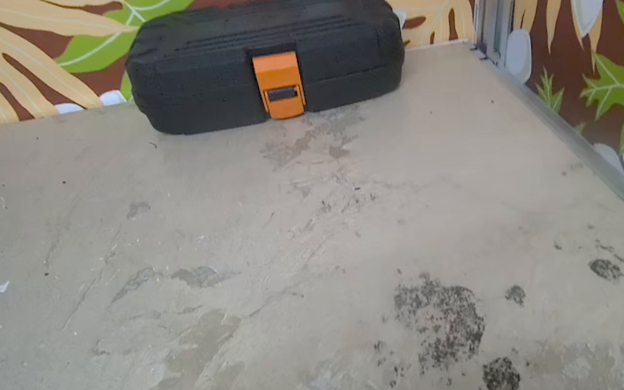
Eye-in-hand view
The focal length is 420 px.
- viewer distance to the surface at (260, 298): 259 mm
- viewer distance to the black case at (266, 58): 374 mm
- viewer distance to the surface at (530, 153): 306 mm
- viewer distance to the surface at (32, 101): 521 mm
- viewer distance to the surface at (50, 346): 267 mm
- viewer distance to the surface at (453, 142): 335 mm
